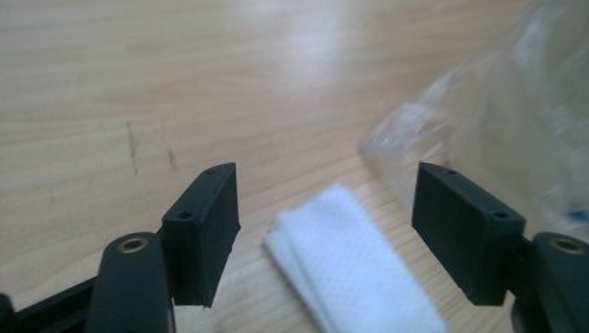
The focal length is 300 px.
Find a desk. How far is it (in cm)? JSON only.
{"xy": [209, 83], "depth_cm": 23.1}
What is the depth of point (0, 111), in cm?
19.1
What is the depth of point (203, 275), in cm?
7.2
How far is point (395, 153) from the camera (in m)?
0.210
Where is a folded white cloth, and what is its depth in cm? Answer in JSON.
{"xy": [352, 264], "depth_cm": 15.9}
